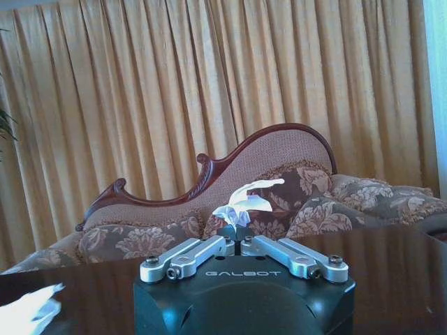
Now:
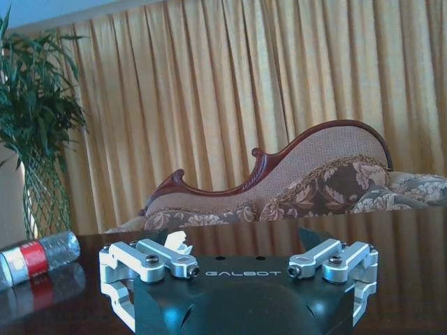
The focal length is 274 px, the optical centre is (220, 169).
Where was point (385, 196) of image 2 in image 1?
[324, 205]
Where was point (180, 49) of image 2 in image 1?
[121, 47]
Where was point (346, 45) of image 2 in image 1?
[291, 48]
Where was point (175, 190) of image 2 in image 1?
[116, 201]
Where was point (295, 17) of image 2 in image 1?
[241, 17]
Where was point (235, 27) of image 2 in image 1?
[179, 26]
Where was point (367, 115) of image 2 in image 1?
[313, 118]
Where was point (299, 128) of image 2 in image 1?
[249, 131]
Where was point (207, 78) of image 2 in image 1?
[151, 79]
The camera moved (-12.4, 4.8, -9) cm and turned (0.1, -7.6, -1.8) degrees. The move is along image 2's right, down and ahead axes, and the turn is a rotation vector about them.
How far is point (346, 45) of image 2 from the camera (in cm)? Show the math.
Match in image 1: (291, 48)
Lens distortion: small
Without the rotation = (291, 48) rotated by (-0.1, 7.6, 1.8) degrees = (335, 46)
Shift in x = 335 - 346 = -11 px
Pixels from centre = 335 - 220 = 115 px
Depth = (focal length * move right - pixels from centre * move ahead) / shift = (274 * (-12.4) - 115 * (-9)) / (-11) = (-3397.6 - (-1035)) / (-11) = -2362.6 / (-11) = 214.8 cm
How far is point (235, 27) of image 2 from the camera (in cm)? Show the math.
Match in image 1: (179, 26)
Lens distortion: small
Without the rotation = (179, 26) rotated by (-0.1, 7.6, 1.8) degrees = (220, 27)
Shift in x = 220 - 235 = -15 px
Pixels from centre = 220 - 220 = 0 px
Depth = (focal length * move right - pixels from centre * move ahead) / shift = (274 * (-12.4) - 0 * (-9)) / (-15) = (-3397.6 - 0) / (-15) = -3397.6 / (-15) = 226.5 cm
